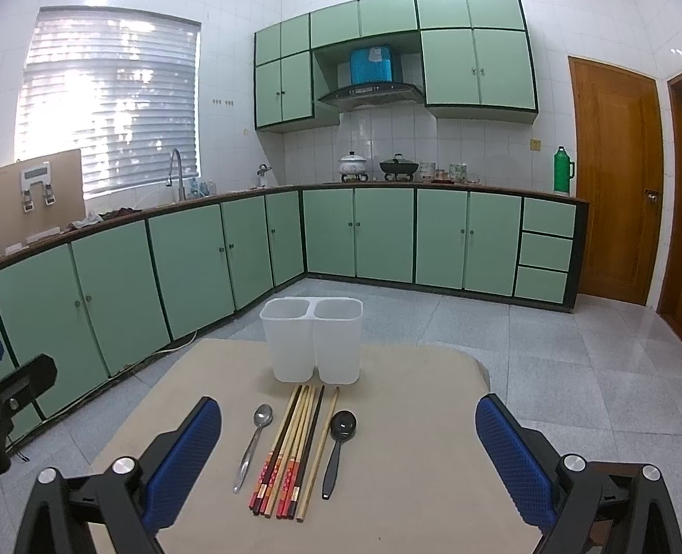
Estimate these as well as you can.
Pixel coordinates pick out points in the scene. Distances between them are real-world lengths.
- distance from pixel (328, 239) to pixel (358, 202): 0.40 metres
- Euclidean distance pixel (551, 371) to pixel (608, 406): 0.36 metres
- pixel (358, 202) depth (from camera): 2.31 metres
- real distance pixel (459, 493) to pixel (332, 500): 0.14 metres
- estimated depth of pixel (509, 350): 1.44 metres
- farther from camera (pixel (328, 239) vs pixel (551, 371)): Pixel (328, 239)
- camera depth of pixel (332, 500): 0.27 metres
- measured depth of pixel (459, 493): 0.26 metres
